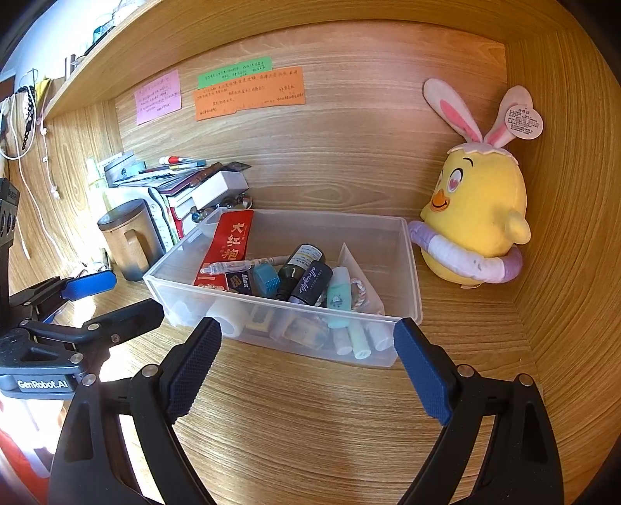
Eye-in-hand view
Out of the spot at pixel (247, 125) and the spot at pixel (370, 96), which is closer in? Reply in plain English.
The nearer one is the spot at pixel (370, 96).

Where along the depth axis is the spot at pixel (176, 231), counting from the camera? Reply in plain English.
I'd estimate 0.373 metres.

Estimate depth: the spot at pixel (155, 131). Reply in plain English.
That's 0.386 metres.

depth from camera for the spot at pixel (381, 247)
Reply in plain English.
The depth is 0.298 metres.

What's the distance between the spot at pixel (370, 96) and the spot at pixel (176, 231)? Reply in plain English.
I get 0.380 metres.

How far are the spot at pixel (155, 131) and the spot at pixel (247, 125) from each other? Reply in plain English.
approx 0.232 metres

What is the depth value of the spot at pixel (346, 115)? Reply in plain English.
Roughly 0.306 metres from the viewpoint.

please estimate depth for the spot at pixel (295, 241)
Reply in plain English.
Its depth is about 0.326 metres.

